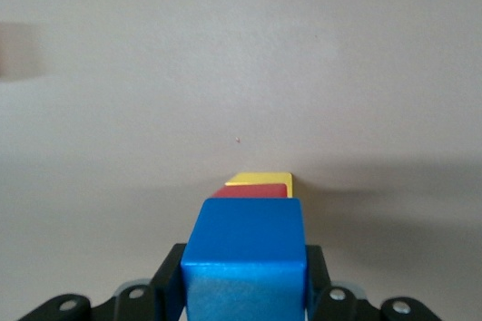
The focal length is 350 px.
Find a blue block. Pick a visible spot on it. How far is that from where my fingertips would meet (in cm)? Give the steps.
Where the fingertips would meet: at (249, 265), depth: about 16.4 cm
Blue block: at (244, 273), depth: about 13.2 cm
Forward = object depth - fingertip depth = 13.2 - 16.4 = -3.2 cm
Right of the fingertips: about 0.0 cm
Down from the fingertips: about -0.8 cm
Straight-line distance = sqrt(forward^2 + right^2 + down^2) = sqrt((-3.2)^2 + 0.0^2 + (-0.8)^2) = 3.3 cm
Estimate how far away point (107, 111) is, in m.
0.338
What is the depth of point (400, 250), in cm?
31.2
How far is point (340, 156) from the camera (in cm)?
31.1
